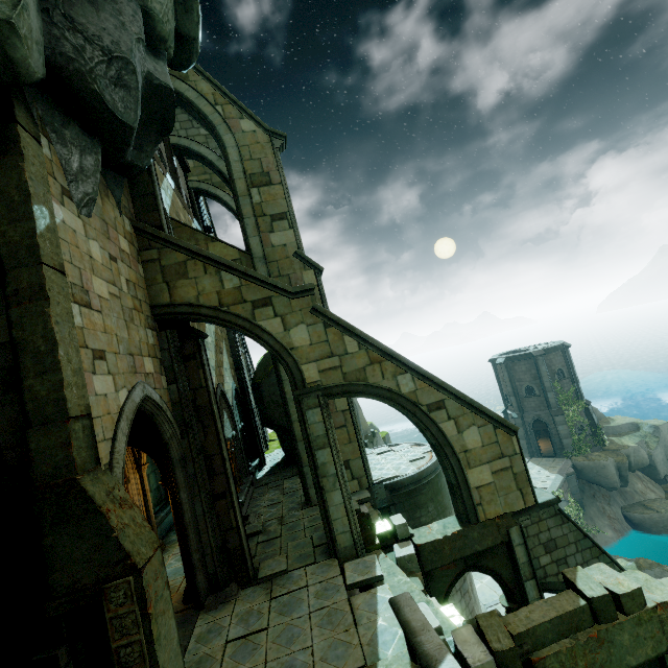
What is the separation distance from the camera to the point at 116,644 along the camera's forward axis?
4555mm

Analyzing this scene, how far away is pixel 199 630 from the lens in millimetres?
7566

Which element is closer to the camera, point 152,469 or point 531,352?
point 152,469

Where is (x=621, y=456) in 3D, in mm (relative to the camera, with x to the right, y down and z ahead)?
(24335, 10379, 28266)

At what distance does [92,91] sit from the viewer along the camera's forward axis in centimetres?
632

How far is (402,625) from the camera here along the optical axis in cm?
483

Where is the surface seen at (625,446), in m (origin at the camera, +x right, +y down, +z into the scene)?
(25.33, 9.74, 29.00)

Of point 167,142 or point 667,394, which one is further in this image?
point 667,394

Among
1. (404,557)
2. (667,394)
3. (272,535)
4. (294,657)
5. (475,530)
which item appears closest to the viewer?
(294,657)

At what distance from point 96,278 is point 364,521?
10337 mm

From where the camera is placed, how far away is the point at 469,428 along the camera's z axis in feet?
32.7

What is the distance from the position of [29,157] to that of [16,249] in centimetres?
167

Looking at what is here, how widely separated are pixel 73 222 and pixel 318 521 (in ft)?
36.1

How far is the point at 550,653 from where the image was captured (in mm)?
5414

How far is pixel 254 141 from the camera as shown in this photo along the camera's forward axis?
48.2 ft

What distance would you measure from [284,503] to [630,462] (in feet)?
104

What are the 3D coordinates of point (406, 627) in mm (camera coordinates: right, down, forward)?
(1028, 4165, 4734)

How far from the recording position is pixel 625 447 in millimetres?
28922

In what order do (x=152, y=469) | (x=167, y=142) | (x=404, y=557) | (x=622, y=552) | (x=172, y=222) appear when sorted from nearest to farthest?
(x=404, y=557) < (x=172, y=222) < (x=152, y=469) < (x=167, y=142) < (x=622, y=552)

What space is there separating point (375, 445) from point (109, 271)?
2030cm

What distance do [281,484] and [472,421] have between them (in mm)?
10667

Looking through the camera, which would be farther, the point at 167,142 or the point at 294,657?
the point at 167,142

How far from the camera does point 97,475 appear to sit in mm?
5172
